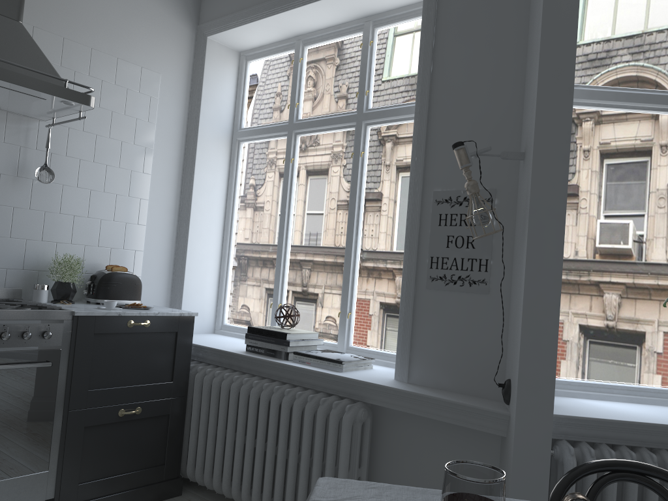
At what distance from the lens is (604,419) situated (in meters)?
2.25

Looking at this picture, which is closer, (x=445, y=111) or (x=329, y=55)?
(x=445, y=111)

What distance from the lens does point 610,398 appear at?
266 cm

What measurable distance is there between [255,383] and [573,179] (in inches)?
74.0

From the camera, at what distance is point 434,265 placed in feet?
8.76

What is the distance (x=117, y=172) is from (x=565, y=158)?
2.63 meters

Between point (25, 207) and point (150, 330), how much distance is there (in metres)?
0.97

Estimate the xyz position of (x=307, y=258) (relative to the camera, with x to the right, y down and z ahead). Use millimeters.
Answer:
(-167, 47, 3652)

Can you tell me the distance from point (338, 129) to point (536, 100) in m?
1.60

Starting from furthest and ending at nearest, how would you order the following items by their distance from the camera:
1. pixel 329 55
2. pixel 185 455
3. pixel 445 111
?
pixel 329 55, pixel 185 455, pixel 445 111

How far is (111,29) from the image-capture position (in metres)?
3.52

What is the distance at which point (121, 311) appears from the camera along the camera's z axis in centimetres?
298

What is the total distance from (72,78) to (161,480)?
91.8 inches

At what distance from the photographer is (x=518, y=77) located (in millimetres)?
2494

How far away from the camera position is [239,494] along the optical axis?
304cm

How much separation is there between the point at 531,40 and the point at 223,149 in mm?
2359

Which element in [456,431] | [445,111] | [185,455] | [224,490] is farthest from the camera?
[185,455]

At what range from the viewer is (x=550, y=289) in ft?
6.90

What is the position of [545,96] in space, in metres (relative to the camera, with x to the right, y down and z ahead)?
(0.78, -0.57, 2.15)

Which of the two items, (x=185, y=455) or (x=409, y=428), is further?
(x=185, y=455)

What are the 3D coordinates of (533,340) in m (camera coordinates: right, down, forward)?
(0.72, 0.33, 2.10)

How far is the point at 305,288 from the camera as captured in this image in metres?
3.64

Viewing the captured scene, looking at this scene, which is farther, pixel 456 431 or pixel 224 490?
pixel 224 490
